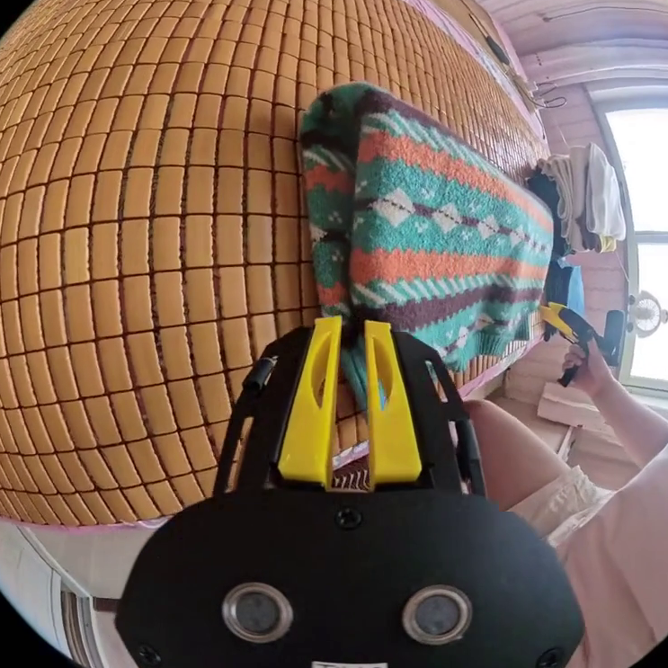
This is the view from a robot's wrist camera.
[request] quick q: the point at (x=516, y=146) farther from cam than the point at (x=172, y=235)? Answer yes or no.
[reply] yes
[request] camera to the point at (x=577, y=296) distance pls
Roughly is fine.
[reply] 72 cm
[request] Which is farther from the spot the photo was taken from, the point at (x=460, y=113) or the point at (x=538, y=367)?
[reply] the point at (x=538, y=367)
